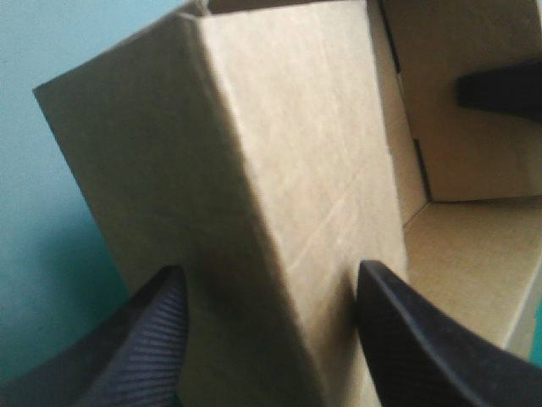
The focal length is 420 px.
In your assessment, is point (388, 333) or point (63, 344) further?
point (63, 344)

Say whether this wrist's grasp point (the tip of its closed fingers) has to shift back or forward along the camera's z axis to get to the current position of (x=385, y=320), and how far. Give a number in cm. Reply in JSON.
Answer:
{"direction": "back", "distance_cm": 2.6}

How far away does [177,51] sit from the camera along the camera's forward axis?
0.085 m

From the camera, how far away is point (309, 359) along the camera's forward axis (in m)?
0.106

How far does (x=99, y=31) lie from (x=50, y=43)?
1.60 inches

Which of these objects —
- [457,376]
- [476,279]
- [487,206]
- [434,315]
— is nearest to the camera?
[457,376]

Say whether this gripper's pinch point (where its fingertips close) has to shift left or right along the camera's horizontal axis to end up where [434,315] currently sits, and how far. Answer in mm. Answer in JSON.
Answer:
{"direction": "right", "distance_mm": 32}

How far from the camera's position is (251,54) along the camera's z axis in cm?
9.4

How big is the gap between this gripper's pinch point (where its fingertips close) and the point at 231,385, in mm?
44

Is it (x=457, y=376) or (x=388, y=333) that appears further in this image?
(x=388, y=333)

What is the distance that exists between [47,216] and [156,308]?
0.226m

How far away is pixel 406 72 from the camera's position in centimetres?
30.2

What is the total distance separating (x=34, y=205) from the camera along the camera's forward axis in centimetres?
28.1

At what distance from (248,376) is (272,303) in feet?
0.135

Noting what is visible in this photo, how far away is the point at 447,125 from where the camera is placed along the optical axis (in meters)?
0.297

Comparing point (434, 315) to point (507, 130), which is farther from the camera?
point (507, 130)

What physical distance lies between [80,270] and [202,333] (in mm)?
175

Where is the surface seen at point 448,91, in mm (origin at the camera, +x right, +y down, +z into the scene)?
(123, -62, 286)

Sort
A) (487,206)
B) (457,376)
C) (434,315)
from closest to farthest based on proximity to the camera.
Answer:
(457,376), (434,315), (487,206)

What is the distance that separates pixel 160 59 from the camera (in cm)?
9.0

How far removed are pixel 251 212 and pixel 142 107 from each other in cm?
3.8

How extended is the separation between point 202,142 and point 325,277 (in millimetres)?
53

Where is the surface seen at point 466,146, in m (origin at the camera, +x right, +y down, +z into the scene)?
(0.138, -0.025, 0.294)

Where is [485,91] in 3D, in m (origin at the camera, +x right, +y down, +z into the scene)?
(0.131, -0.055, 0.255)

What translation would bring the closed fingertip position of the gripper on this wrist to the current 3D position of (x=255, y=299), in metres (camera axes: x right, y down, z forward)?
(-0.005, -0.002, -0.014)

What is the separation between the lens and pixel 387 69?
0.979ft

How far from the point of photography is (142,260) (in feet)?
0.486
